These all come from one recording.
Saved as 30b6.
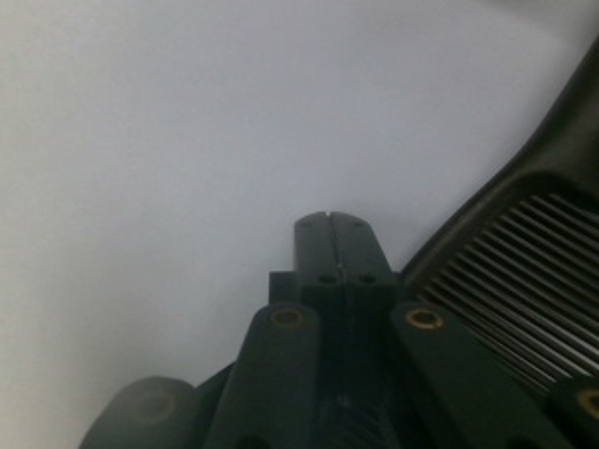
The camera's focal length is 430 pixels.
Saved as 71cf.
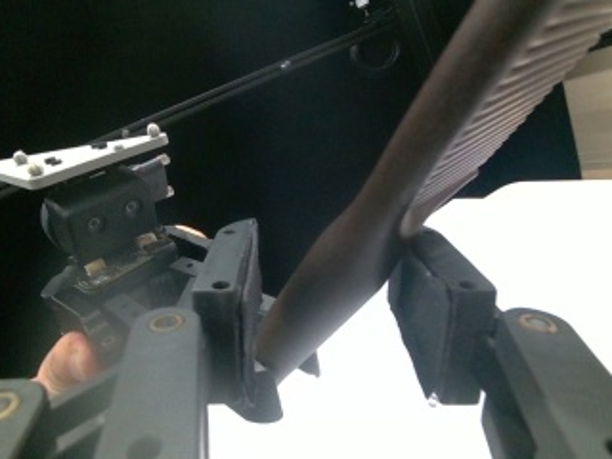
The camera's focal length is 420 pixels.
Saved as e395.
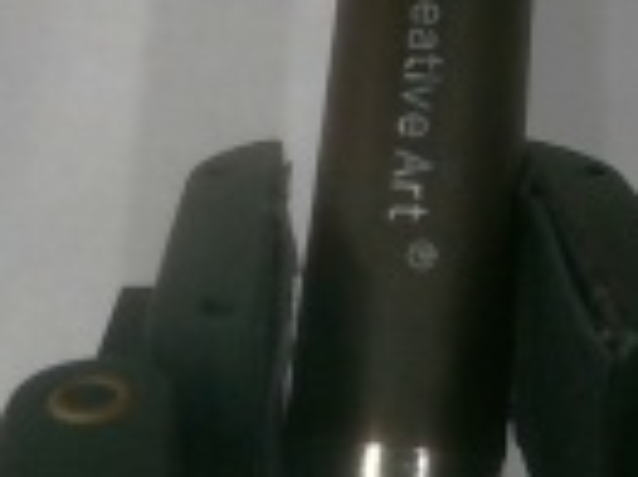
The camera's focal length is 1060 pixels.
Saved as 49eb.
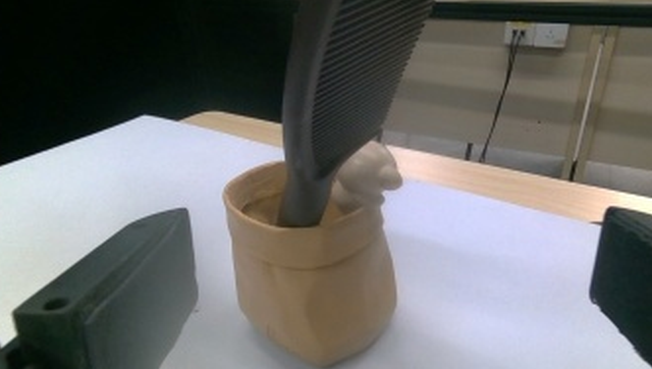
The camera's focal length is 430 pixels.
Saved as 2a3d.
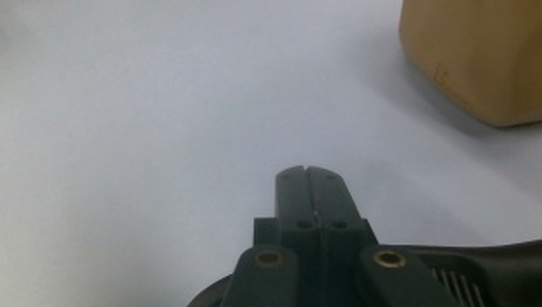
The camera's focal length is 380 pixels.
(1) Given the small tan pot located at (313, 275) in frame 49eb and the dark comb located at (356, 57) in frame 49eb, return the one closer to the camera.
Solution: dark comb
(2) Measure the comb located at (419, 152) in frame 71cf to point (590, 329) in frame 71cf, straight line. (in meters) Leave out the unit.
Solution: 0.280
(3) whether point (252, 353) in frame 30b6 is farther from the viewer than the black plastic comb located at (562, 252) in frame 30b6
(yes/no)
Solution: no
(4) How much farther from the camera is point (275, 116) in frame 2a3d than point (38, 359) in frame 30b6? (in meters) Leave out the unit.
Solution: 0.054
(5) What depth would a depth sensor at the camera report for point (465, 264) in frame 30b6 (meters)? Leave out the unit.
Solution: 0.102
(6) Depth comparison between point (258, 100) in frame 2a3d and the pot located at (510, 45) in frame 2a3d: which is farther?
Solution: point (258, 100) in frame 2a3d
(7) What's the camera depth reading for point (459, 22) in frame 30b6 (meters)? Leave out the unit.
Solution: 0.123
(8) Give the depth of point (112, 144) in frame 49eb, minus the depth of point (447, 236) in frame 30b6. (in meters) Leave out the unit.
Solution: 0.392
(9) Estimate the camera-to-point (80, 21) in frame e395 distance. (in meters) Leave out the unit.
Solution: 0.166
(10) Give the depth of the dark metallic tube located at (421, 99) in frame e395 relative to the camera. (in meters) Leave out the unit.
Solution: 0.084
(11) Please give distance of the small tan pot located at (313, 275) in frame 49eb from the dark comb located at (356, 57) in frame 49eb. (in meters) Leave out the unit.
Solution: 0.099
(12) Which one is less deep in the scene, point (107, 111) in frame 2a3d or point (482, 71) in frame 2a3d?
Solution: point (482, 71) in frame 2a3d
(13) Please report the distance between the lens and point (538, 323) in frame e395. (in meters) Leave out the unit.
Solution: 0.085
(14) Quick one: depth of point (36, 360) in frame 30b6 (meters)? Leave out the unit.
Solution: 0.118
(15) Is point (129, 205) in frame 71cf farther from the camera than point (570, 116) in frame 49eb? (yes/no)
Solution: no
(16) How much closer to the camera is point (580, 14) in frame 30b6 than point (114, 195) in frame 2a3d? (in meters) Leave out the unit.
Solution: 0.048
